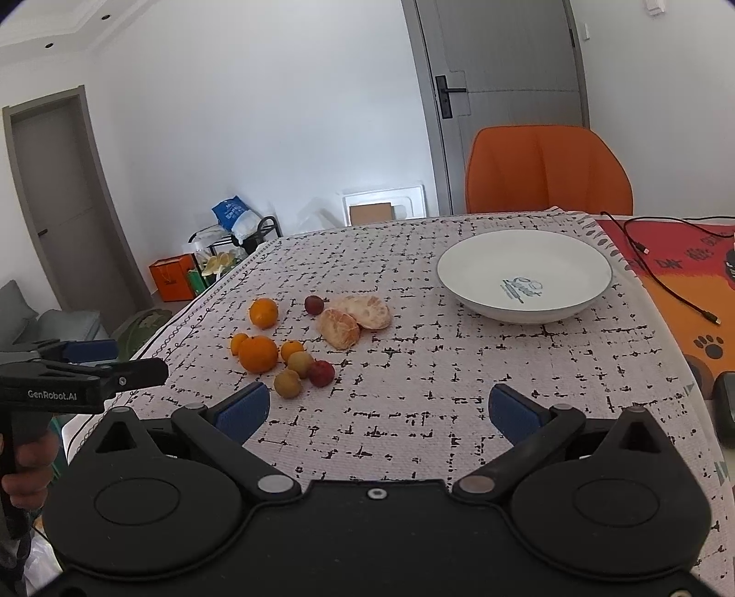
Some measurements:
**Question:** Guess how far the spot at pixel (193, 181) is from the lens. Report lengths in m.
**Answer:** 2.039

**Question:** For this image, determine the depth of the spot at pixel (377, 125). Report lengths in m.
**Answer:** 1.660

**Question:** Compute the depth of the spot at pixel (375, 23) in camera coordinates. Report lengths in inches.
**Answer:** 52.8

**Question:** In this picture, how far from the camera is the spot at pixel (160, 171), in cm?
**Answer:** 203.0

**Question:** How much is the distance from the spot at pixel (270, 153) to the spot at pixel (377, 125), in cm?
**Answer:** 67.5

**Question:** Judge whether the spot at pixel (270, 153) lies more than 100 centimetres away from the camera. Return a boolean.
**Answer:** true

